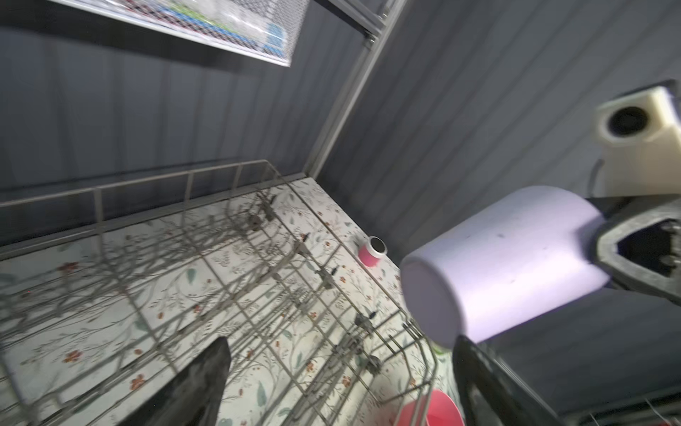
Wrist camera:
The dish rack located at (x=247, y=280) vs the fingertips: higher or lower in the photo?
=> higher
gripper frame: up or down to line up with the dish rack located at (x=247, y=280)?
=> down
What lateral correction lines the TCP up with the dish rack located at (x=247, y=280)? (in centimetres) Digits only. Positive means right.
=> -18.3
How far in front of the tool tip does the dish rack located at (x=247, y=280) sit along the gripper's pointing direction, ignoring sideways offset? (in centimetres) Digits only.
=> 31.0
